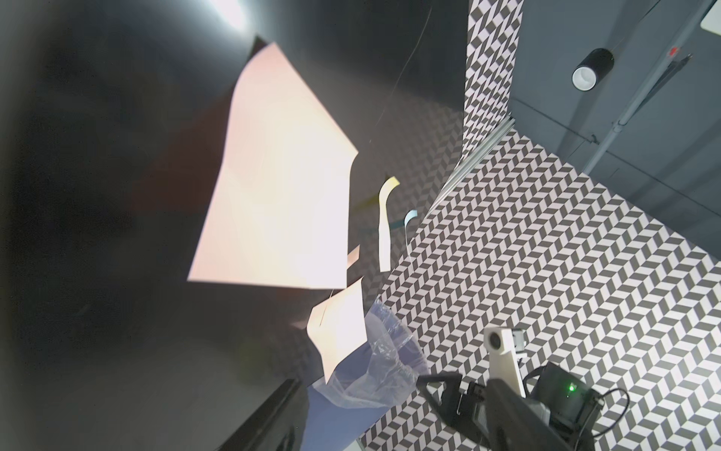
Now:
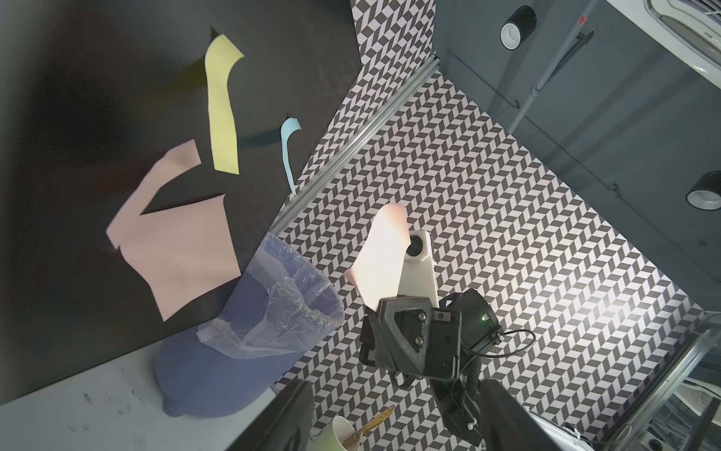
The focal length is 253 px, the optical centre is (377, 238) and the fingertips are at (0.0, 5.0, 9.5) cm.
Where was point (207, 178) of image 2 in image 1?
[356, 267]
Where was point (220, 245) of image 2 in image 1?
[358, 319]
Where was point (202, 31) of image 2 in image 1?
[378, 175]
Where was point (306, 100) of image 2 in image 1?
[423, 193]
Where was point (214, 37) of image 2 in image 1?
[387, 179]
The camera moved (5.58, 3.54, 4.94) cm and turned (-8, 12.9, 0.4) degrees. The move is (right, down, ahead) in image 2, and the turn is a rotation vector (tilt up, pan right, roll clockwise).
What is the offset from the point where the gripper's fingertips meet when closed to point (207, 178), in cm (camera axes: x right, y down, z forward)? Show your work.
Match in image 1: (356, 267)
Lens distortion: small
Without the rotation = (356, 267) rotated by (8, -12.9, -0.4) degrees = (297, 232)
Disparity in x = 297 - 207 = 90 px
Pixels from centre = 297 - 377 = -80 px
Depth = (focal length * move right - pixels from centre * move ahead) / disparity = (253 * 5.58 - (-80) * 4.94) / 90 = (1411.74 - (-395.2)) / 90 = 1806.94 / 90 = 20.1 cm
Right of the camera ≈ -13.7 cm
Down from the camera ≈ -4.5 cm
From the fingertips = (right, down, depth) - fingertips = (-13.7, -4.5, 20.1) - (0.0, 5.0, 9.5) = (-13.7, -9.5, 10.6) cm
Between the fingers? no
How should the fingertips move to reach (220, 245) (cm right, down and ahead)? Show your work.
Match in image 1: (358, 319)
Lens distortion: small
Without the rotation = (358, 319) rotated by (8, -12.9, -0.4) degrees = (301, 284)
Disparity in x = 301 - 220 = 81 px
Pixels from centre = 301 - 377 = -76 px
Depth = (focal length * move right - pixels from centre * move ahead) / disparity = (253 * 5.58 - (-76) * 4.94) / 81 = (1411.74 - (-375.44)) / 81 = 1787.18 / 81 = 22.1 cm
Right of the camera = (x - centre x) * depth / focal length = (220 - 377) * 22.1 / 253 = -13.7 cm
Down from the camera = (y - centre y) * depth / focal length = (245 - 238) * 22.1 / 253 = 0.6 cm
From the fingertips = (right, down, depth) - fingertips = (-13.7, 0.6, 22.1) - (0.0, 5.0, 9.5) = (-13.7, -4.4, 12.6) cm
Between the fingers? no
